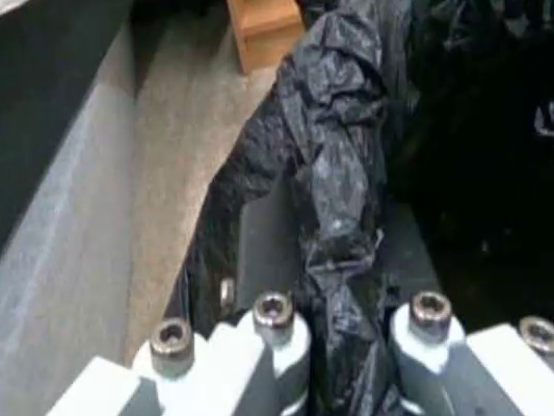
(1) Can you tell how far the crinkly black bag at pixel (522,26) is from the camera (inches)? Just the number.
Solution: 6.7
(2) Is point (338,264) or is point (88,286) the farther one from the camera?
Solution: point (88,286)
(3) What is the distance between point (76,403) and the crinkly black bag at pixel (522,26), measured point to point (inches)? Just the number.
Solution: 6.4
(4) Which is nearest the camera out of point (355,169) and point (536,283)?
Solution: point (355,169)
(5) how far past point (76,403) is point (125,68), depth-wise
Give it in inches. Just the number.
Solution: 31.1
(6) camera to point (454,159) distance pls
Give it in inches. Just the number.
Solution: 7.8
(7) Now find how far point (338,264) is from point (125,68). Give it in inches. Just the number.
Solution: 32.8
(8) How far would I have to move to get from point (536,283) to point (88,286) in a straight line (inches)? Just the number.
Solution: 15.1
